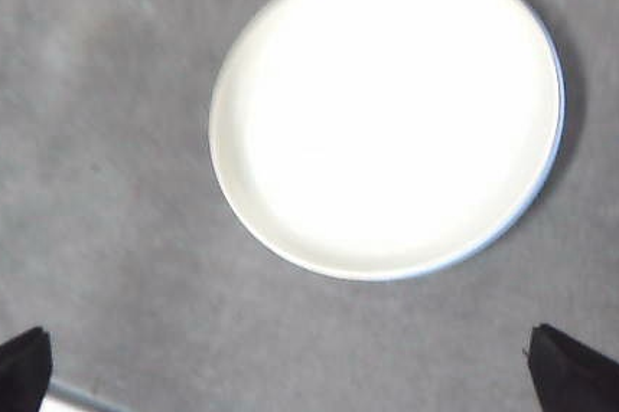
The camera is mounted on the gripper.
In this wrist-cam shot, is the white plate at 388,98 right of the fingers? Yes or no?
yes
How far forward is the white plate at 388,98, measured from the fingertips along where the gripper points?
11.4in
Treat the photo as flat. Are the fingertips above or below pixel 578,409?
above
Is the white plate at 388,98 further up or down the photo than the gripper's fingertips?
up
